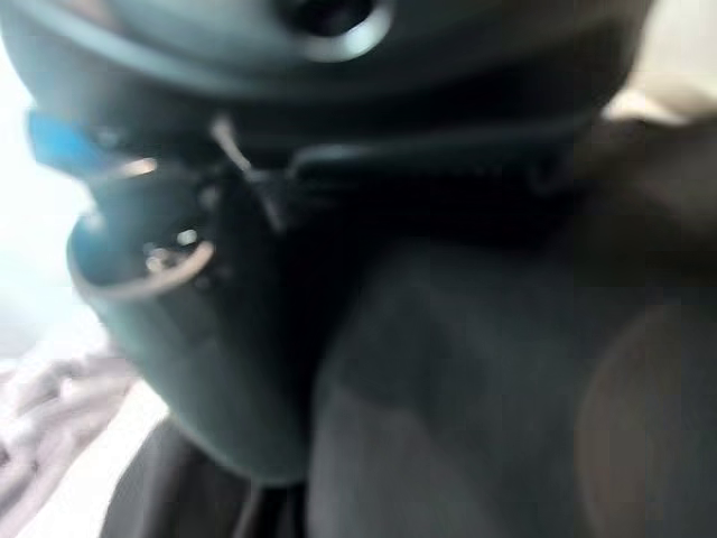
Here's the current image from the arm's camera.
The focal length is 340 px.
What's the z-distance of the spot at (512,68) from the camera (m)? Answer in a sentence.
The depth is 0.101 m.

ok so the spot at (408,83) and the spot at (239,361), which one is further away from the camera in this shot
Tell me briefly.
Farther: the spot at (408,83)

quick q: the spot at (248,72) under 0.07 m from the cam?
No

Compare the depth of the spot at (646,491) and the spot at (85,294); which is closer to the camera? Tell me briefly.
The spot at (85,294), by the look of it.

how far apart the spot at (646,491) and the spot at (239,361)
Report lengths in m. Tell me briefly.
Roughly 0.114 m in a straight line.

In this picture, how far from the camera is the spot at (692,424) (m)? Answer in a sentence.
The depth is 0.095 m.

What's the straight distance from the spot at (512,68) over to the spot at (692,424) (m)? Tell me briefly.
About 0.115 m.

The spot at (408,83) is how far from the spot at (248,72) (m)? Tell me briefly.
About 0.045 m.

